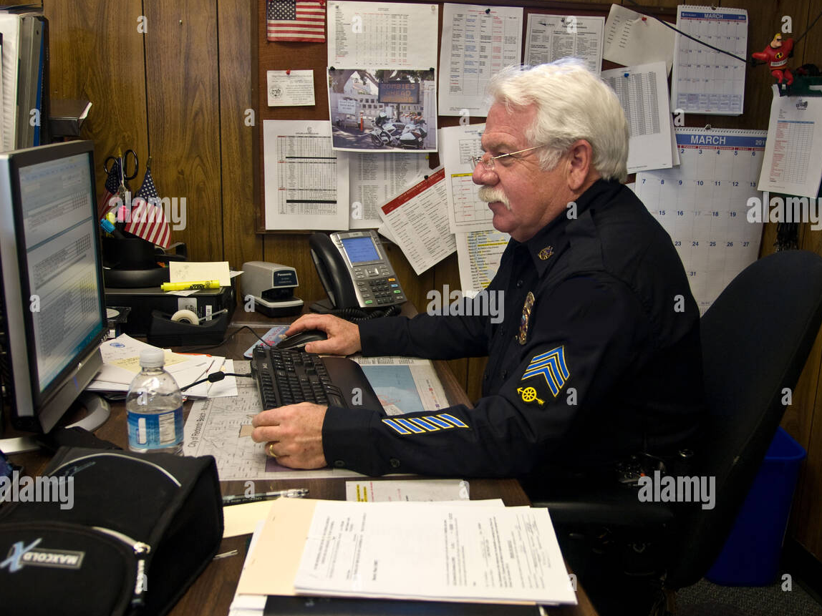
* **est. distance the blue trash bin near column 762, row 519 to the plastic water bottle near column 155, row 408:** 1.4 meters.
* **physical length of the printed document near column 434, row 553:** 0.3 meters.
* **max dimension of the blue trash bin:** 0.3 meters.
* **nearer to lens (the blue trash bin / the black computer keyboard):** The black computer keyboard.
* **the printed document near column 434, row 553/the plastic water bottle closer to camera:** The printed document.
